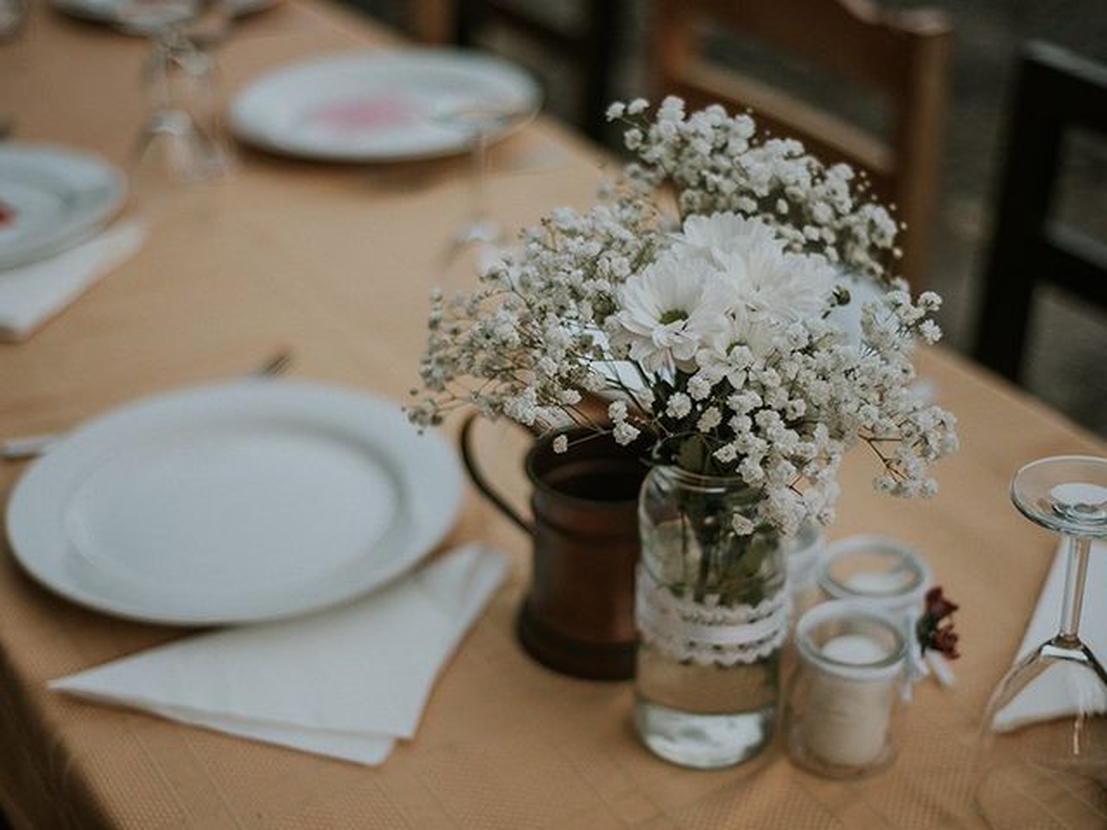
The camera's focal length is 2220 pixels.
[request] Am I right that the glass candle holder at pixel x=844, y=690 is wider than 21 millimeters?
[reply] yes
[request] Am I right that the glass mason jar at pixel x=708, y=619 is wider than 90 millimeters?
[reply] no
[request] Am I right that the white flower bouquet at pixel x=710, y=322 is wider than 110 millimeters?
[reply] yes
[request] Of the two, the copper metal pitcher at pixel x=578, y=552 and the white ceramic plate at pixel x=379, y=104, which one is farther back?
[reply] white ceramic plate
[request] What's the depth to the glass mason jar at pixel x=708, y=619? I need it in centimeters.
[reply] 100.2
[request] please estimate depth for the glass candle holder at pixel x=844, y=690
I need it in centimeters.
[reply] 101.4
